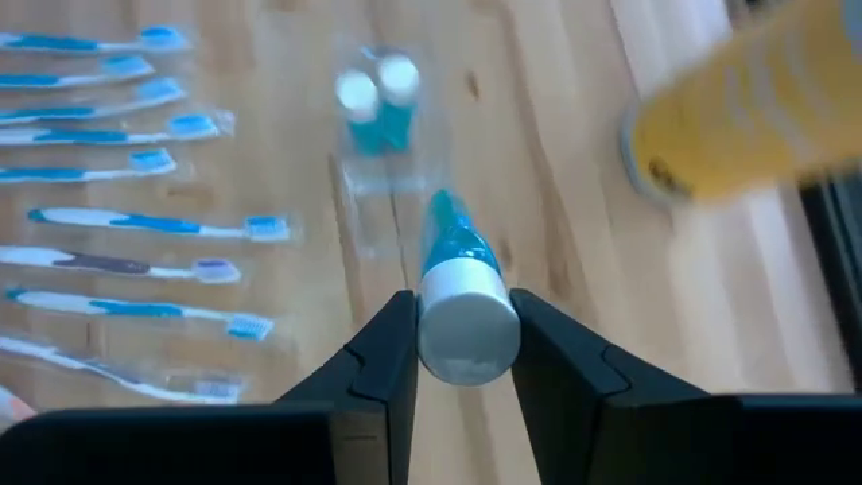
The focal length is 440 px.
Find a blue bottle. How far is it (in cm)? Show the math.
Pixel: (461, 291)
Opposite edges: (420, 287), (505, 287)
Apparent size = 505 - 420 = 85 px
Actual size ≈ 1.9 cm
Depth = focal length * actual size / apparent size = 440 * 1.9 / 85 = 9.8 cm
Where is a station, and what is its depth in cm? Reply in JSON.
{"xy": [376, 189], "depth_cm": 34.9}
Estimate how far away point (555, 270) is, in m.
0.367
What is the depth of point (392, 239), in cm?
34.7
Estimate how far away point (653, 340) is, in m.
0.374
